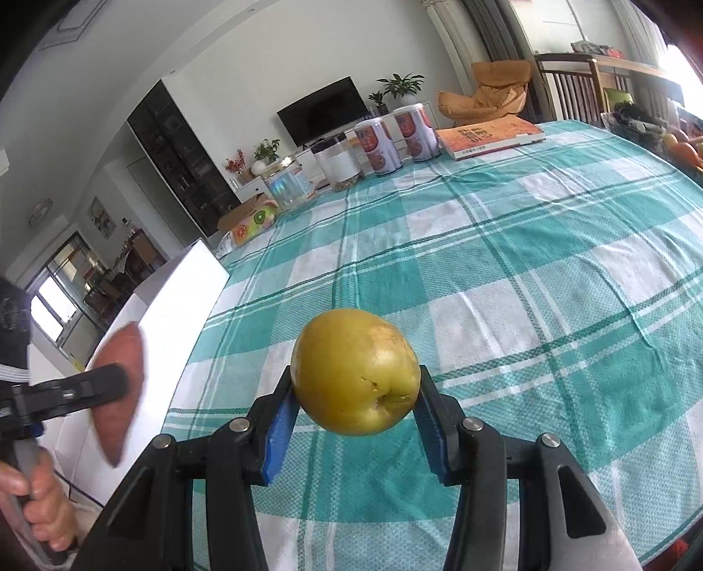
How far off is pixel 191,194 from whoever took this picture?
290.3 centimeters.

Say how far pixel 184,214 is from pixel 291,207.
416.8 centimeters.

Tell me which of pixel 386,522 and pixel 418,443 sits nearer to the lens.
Pixel 386,522.

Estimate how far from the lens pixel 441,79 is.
206.3 centimeters.

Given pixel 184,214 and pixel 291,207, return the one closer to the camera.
Pixel 291,207.

